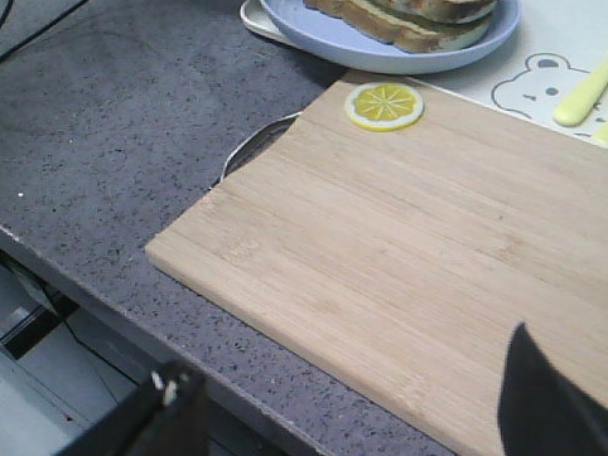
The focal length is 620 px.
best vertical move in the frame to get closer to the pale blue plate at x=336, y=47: up
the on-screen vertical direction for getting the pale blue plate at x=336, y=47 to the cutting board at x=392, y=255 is down
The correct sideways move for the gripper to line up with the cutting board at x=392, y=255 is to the right.
